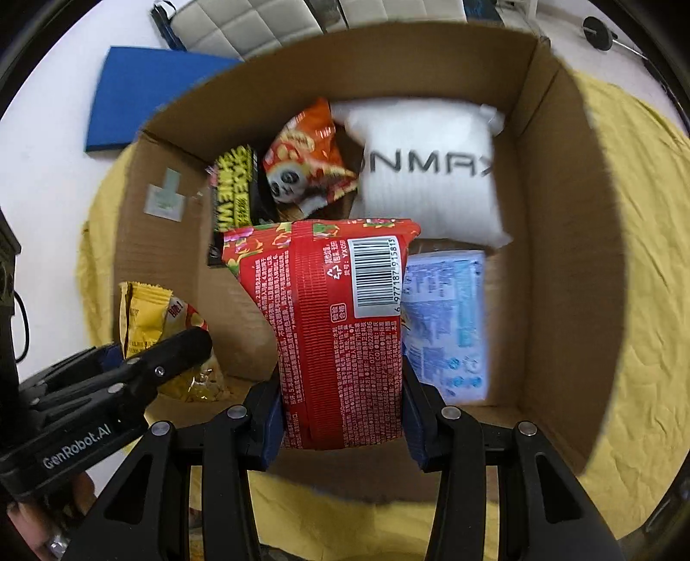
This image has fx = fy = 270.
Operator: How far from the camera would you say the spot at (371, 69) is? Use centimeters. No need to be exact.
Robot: 14
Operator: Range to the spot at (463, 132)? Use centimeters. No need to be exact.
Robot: 15
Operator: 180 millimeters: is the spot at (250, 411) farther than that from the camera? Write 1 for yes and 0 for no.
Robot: 0
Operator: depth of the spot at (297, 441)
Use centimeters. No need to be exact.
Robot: 9
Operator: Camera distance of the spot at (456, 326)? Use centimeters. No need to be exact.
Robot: 17
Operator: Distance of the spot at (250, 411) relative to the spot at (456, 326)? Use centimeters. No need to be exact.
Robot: 14
